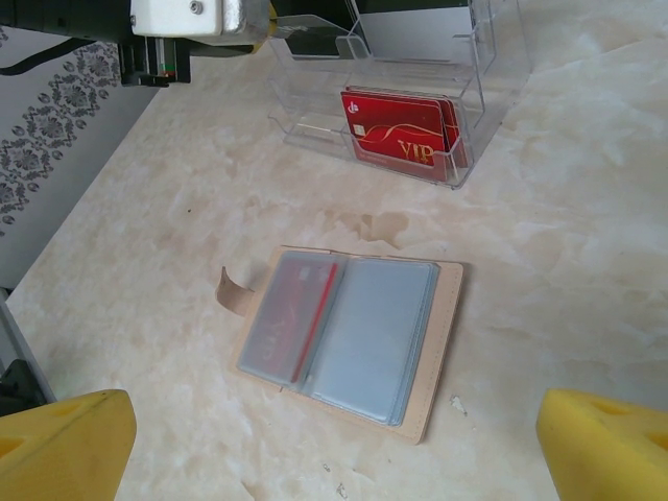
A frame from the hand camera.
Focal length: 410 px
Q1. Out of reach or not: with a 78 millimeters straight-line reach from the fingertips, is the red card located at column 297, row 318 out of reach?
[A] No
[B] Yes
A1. B

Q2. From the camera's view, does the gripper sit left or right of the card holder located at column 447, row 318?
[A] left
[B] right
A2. A

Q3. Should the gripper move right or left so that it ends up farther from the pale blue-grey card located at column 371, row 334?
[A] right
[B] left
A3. B

